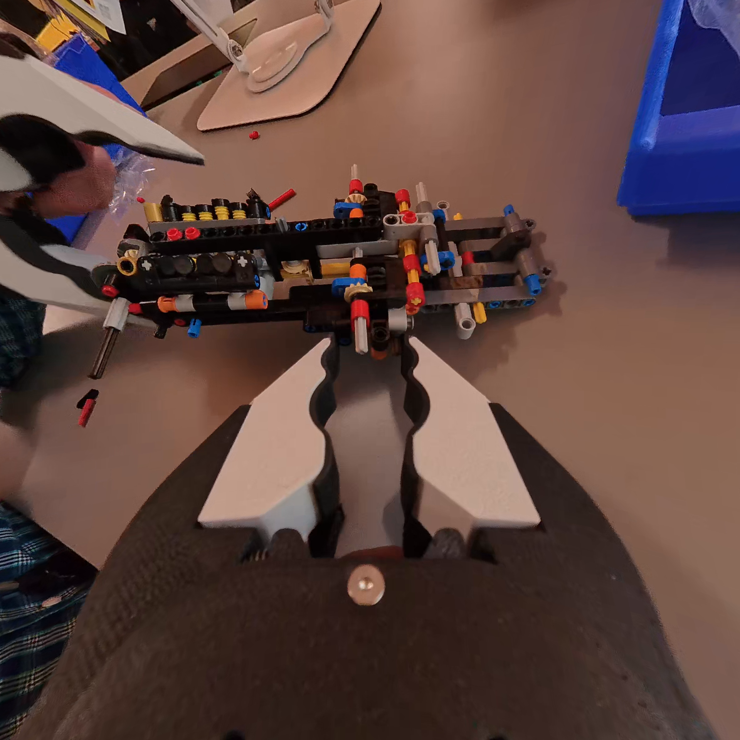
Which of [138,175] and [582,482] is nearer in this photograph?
[582,482]

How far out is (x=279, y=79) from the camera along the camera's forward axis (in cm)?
34.3

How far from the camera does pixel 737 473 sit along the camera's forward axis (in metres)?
0.106

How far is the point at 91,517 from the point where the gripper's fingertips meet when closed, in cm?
25.5

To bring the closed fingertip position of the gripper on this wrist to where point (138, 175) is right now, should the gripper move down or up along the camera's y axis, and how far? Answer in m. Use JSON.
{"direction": "up", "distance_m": 0.256}

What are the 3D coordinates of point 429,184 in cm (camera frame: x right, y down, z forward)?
(4.0, -12.6, 21.0)

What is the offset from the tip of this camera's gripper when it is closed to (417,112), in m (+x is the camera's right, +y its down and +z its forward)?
(0.037, -0.184, 0.088)

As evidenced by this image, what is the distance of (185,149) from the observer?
0.147m

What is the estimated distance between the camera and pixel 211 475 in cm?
7.1

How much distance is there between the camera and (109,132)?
0.447 ft

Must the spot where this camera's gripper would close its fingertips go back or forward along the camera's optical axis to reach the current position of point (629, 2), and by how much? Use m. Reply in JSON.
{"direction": "forward", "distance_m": 0.040}

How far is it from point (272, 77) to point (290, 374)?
0.417m

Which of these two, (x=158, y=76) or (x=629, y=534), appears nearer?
(x=629, y=534)

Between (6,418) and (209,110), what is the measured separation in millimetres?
440

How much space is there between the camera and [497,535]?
0.060m

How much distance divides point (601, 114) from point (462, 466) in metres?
0.223

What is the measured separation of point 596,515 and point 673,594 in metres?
0.079

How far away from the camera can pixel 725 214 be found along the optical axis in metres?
0.133

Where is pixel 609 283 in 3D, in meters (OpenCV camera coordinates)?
(0.110, -0.040, 0.143)

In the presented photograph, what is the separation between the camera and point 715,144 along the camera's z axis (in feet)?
0.319

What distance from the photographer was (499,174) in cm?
18.9

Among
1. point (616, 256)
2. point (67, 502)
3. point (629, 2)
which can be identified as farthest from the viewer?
point (67, 502)

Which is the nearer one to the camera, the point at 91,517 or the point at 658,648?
the point at 658,648

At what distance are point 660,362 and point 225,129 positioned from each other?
1.571 feet

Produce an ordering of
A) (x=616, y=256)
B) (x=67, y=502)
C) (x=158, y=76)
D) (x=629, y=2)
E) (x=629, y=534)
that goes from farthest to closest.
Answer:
(x=158, y=76)
(x=67, y=502)
(x=629, y=2)
(x=616, y=256)
(x=629, y=534)

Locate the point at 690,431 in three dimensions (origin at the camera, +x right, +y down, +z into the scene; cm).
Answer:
(11.8, 2.3, 11.4)

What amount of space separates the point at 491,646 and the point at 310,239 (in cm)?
14.4
